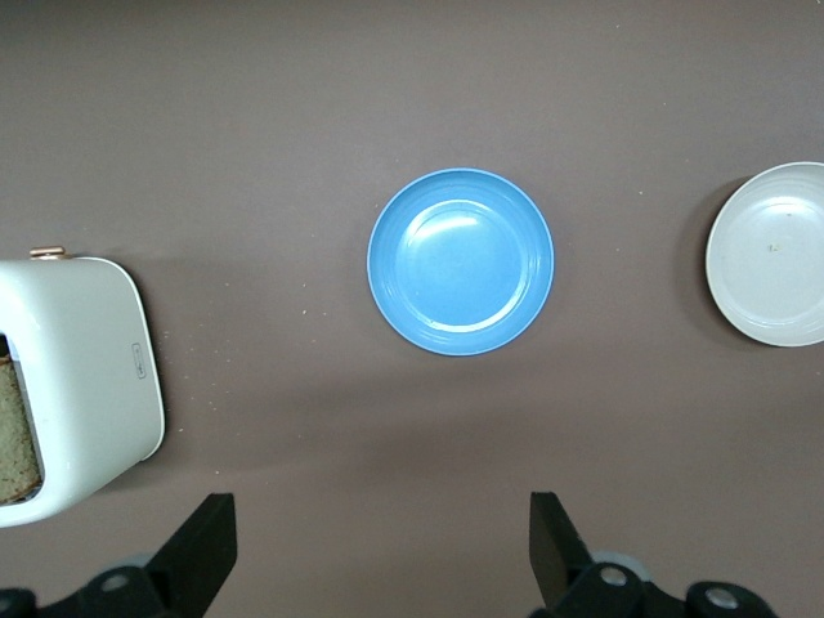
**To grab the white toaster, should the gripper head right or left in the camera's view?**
left

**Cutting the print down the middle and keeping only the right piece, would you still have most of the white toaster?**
no

